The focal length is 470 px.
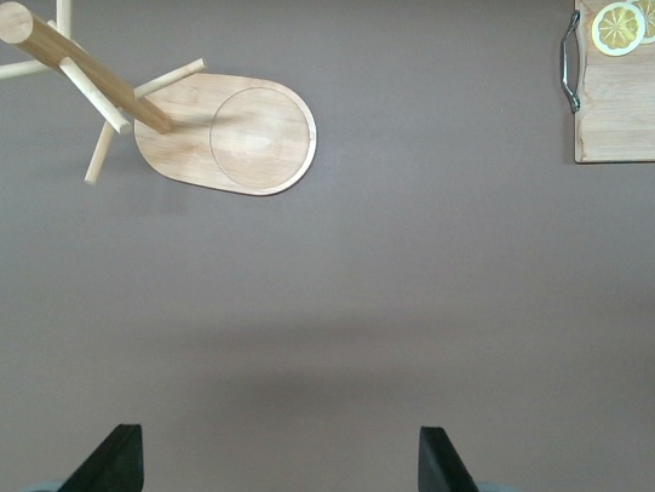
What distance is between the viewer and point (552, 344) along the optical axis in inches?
23.57

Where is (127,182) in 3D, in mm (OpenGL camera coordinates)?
(-246, 78, -569)

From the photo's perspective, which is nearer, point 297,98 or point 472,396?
point 297,98

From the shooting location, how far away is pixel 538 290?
594 millimetres

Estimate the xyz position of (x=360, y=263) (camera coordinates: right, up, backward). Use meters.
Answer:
(0.040, -0.022, -0.584)

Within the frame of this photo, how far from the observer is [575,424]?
0.60 meters

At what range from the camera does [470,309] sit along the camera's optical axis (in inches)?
23.33

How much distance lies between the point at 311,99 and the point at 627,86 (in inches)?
14.78

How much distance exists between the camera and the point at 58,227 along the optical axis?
0.57m

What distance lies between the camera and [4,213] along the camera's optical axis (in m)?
0.56

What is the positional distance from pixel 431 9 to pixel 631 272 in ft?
1.34

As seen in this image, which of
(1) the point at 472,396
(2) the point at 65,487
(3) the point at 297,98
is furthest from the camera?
(1) the point at 472,396

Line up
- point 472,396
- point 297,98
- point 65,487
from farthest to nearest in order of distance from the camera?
point 472,396, point 297,98, point 65,487

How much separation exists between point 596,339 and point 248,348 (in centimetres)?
44.1

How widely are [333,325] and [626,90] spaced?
0.45 metres

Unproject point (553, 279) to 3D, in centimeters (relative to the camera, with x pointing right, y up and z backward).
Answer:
(28.4, -4.2, -59.5)

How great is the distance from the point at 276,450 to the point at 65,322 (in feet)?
1.02

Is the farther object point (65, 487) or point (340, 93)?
point (340, 93)

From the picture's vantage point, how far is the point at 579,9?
568mm

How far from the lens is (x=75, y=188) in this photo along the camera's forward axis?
1.860 ft

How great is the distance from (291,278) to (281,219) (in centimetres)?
7.3

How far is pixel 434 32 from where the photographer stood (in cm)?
57.4

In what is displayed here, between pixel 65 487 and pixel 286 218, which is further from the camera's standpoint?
pixel 286 218
